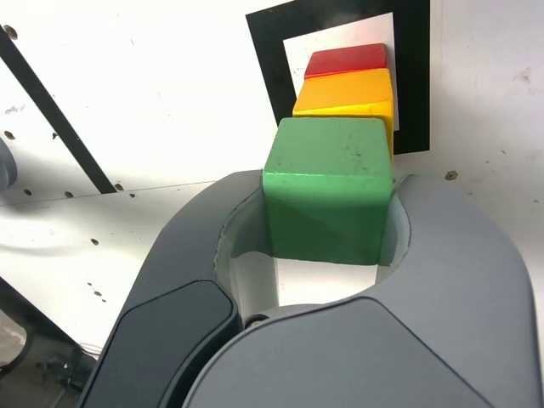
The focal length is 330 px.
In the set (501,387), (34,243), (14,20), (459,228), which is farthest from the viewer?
(34,243)

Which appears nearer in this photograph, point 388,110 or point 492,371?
point 492,371

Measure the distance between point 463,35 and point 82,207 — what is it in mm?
347

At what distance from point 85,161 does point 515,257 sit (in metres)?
0.31

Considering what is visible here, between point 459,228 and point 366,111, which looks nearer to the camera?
point 459,228

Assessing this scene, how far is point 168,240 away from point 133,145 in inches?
8.22

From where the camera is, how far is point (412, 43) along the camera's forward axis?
0.597 ft

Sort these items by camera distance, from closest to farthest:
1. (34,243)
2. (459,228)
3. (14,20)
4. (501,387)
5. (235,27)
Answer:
1. (501,387)
2. (459,228)
3. (235,27)
4. (14,20)
5. (34,243)

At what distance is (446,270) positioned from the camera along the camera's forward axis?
6.7 centimetres

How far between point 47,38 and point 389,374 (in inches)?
11.11

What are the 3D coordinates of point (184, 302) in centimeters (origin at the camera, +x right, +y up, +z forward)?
(-1.8, -2.1, 7.1)

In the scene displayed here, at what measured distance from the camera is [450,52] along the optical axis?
181 mm

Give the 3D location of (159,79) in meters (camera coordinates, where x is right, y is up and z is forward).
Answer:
(-0.076, 0.086, 0.228)

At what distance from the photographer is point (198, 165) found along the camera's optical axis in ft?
0.88

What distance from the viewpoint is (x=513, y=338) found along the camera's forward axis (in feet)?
0.18

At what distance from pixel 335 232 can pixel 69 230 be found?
0.36 meters

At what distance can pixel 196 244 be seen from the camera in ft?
0.28

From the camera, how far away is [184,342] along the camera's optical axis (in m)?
0.06

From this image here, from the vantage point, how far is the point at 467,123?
0.20m

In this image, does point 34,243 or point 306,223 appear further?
point 34,243

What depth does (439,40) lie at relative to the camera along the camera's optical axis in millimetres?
178

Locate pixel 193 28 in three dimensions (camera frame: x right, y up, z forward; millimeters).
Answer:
(-47, 108, 201)

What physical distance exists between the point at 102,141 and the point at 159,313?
0.808ft
